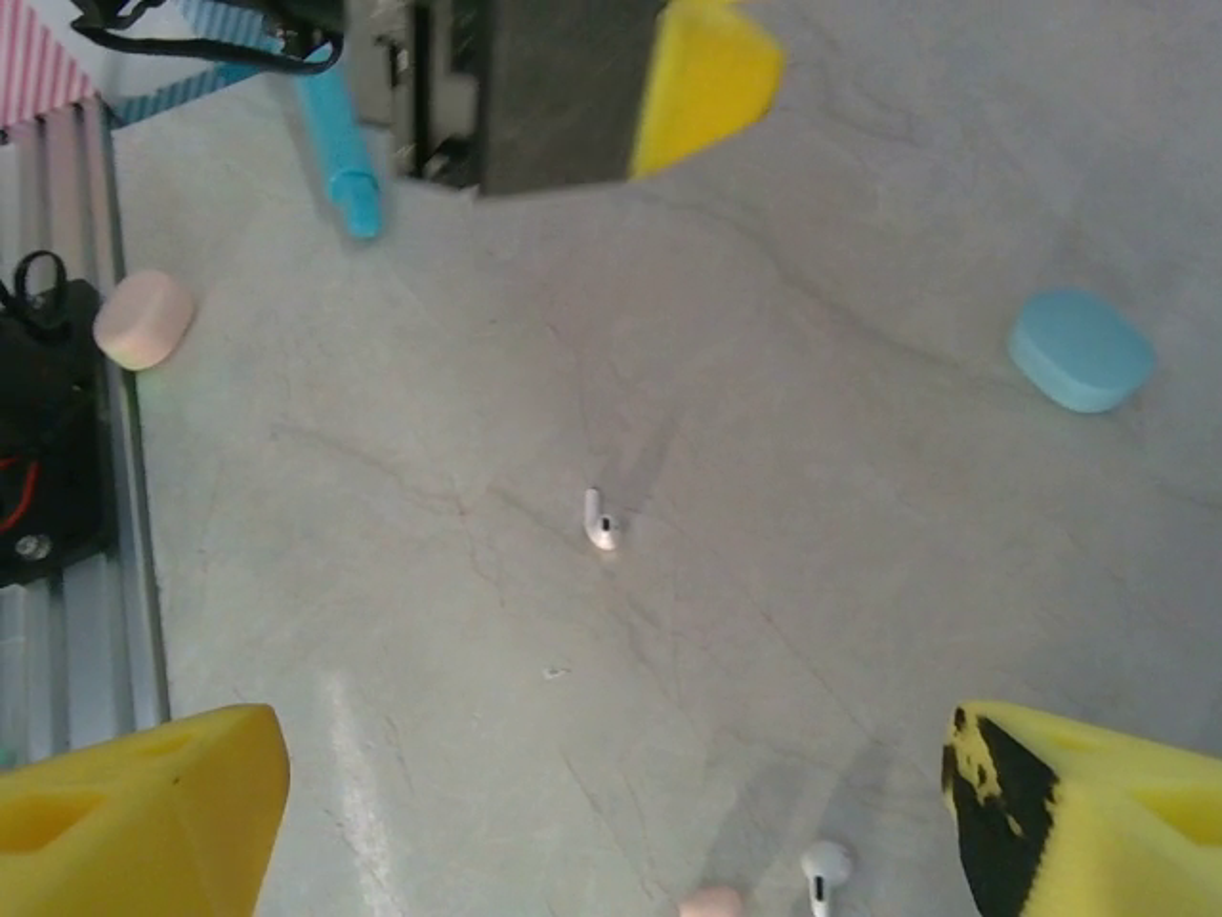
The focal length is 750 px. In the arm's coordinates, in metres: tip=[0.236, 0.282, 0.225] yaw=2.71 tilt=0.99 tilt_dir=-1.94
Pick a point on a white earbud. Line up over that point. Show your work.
White earbud: at (823, 870)
Spot straight below the gripper: (670, 847)
Offset right in the image ≈ 0.052 m
Offset up in the image ≈ -0.008 m
Image right, in the arm's axes = (cos(yaw), sin(yaw)) = (cos(2.71), sin(2.71)) = (-0.908, 0.418)
Image up, in the arm's axes = (-sin(yaw), cos(yaw)) = (-0.418, -0.908)
Move = offset right · image right + offset up · image up = 0.052 · (-0.908, 0.418) + (-0.008) · (-0.418, -0.908) = (-0.044, 0.029) m
Target = tip + move = (0.236, 0.282) + (-0.044, 0.029) = (0.192, 0.311) m
Distance to move = √((-0.044)² + 0.029²) = 0.053 m
Lined up to begin with (within 0.02 m)? 0.053 ≥ 0.02, so no
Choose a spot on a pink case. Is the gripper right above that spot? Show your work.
Pink case: at (144, 316)
Spot straight below the gripper: (670, 847)
Offset right in the image ≈ -0.287 m
Offset up in the image ≈ 0.271 m
Image right, in the arm's axes = (cos(yaw), sin(yaw)) = (cos(2.71), sin(2.71)) = (-0.908, 0.418)
Image up, in the arm's axes = (-sin(yaw), cos(yaw)) = (-0.418, -0.908)
Move = offset right · image right + offset up · image up = -0.287 · (-0.908, 0.418) + 0.271 · (-0.418, -0.908) = (0.147, -0.366) m
Target = tip + move = (0.236, 0.282) + (0.147, -0.366) = (0.383, -0.084) m
Distance to move = √(0.147² + (-0.366)²) = 0.394 m
Lined up (within 0.02 m)? 0.394 ≥ 0.02, so no
